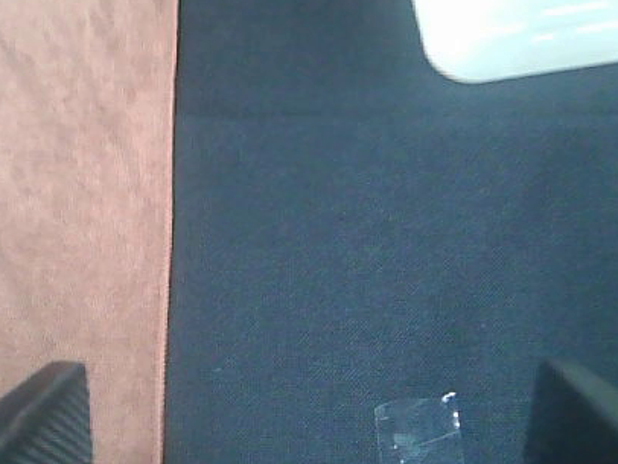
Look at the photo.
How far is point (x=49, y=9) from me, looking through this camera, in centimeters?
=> 52.9 cm
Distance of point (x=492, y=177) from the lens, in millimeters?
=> 474 mm
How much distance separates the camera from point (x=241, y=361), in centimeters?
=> 43.9 cm
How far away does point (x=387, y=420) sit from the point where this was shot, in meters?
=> 0.425 m
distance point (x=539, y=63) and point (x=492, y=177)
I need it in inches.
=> 3.1 in
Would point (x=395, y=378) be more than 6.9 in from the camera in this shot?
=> Yes
